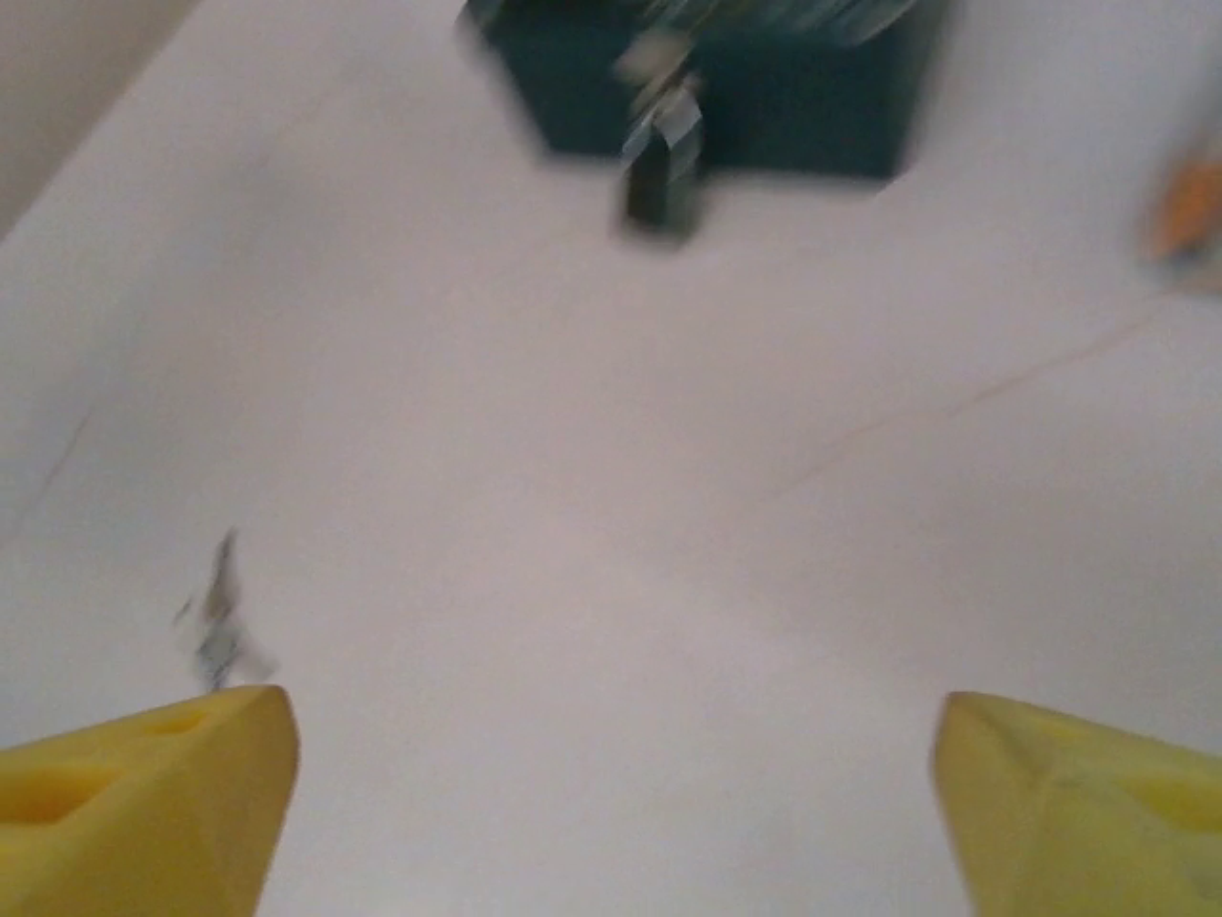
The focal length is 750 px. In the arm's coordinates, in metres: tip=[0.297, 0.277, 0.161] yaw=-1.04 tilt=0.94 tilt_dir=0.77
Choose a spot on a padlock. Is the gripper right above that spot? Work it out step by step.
Padlock: pixel (659, 163)
Where the gripper would land: (768, 773)
Gap right in the image: about -0.021 m
Gap up in the image: about 0.217 m
Image right, in the arm's axes = (cos(yaw), sin(yaw)) = (cos(-1.04), sin(-1.04)) = (0.506, -0.862)
Image up, in the arm's axes = (-sin(yaw), cos(yaw)) = (0.862, 0.506)
Move = gap right * image right + gap up * image up = -0.021 * (0.506, -0.862) + 0.217 * (0.862, 0.506) = (0.176, 0.128) m
New position = tip + move = (0.297, 0.277) + (0.176, 0.128) = (0.473, 0.405) m
Length of the move = sqrt(0.176^2 + 0.128^2) = 0.218 m
Lined up (within 0.02 m)? 0.218 >= 0.02, so no
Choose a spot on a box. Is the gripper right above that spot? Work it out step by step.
Box: pixel (764, 96)
Where the gripper would land: (768, 773)
Gap right in the image: about 0.022 m
Gap up in the image: about 0.220 m
Image right, in the arm's axes = (cos(yaw), sin(yaw)) = (cos(-1.04), sin(-1.04)) = (0.506, -0.862)
Image up, in the arm's axes = (-sin(yaw), cos(yaw)) = (0.862, 0.506)
Move = gap right * image right + gap up * image up = 0.022 * (0.506, -0.862) + 0.220 * (0.862, 0.506) = (0.201, 0.092) m
New position = tip + move = (0.297, 0.277) + (0.201, 0.092) = (0.498, 0.369) m
Length of the move = sqrt(0.201^2 + 0.092^2) = 0.221 m
Lined up (within 0.02 m)? 0.221 >= 0.02, so no
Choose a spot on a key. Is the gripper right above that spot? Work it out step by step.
Key: pixel (216, 616)
Where the gripper would land: (768, 773)
Gap right in the image: about -0.223 m
Gap up in the image: about 0.060 m
Image right, in the arm's axes = (cos(yaw), sin(yaw)) = (cos(-1.04), sin(-1.04)) = (0.506, -0.862)
Image up, in the arm's axes = (-sin(yaw), cos(yaw)) = (0.862, 0.506)
Move = gap right * image right + gap up * image up = -0.223 * (0.506, -0.862) + 0.060 * (0.862, 0.506) = (-0.061, 0.223) m
New position = tip + move = (0.297, 0.277) + (-0.061, 0.223) = (0.236, 0.500) m
Length of the move = sqrt((-0.061)^2 + 0.223^2) = 0.231 m
Lined up (within 0.02 m)? 0.231 >= 0.02, so no
